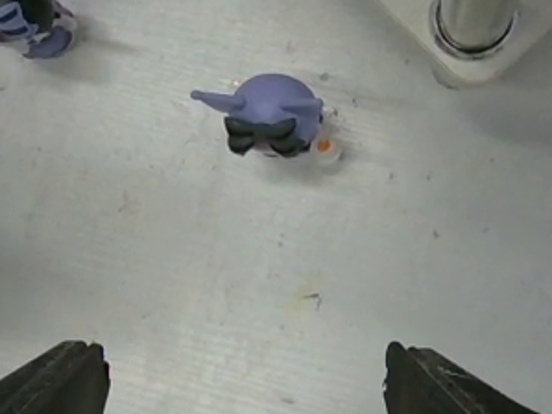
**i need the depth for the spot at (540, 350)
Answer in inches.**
The camera is 12.4 inches from the spot at (540, 350).

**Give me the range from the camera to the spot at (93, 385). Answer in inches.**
It's 5.5 inches away.

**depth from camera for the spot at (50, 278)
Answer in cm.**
About 35.7 centimetres from the camera.

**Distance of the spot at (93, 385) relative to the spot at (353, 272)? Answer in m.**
Straight line: 0.204 metres.

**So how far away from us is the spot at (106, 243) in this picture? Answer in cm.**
Estimated at 35.3 centimetres.

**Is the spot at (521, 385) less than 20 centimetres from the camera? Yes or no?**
no

